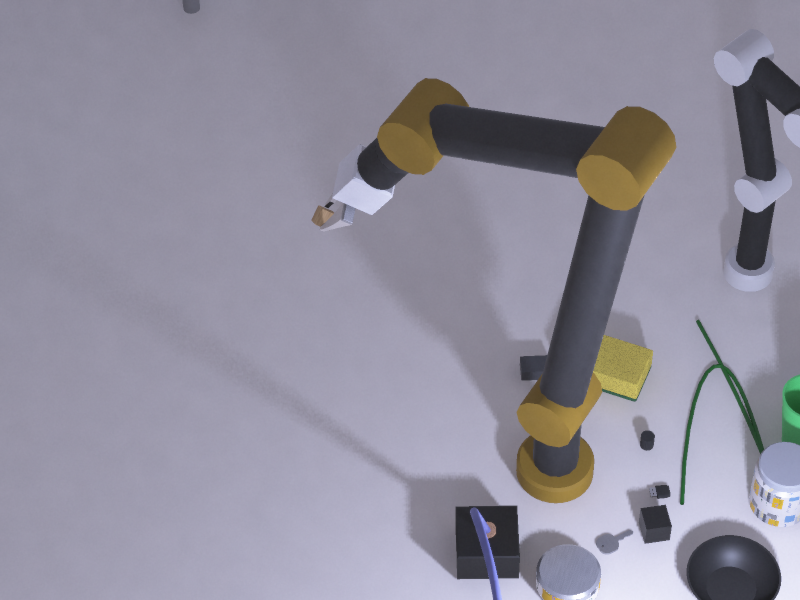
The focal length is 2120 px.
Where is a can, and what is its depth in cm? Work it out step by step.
Pixel: (568, 574)
Edge pixels: (536, 572), (600, 572)
Apparent size = 600 − 536 = 64 px
Real size ≈ 8.4 cm
Distance from the camera = focal length × real size ÷ apparent size = 2120 × 8.4 ÷ 64 = 278.2 cm
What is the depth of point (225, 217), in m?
3.221
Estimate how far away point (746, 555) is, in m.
2.806
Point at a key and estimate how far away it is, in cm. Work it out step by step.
Pixel: (611, 542)
Edge pixels: (599, 548), (632, 532)
Apparent size = √((632 − 599)² + (548 − 532)²) = 37 px
Real size ≈ 5.1 cm
Distance from the camera = focal length × real size ÷ apparent size = 2120 × 5.1 ÷ 37 = 292.2 cm
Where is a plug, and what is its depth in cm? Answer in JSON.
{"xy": [660, 491], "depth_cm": 288.3}
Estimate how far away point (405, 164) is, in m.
2.564
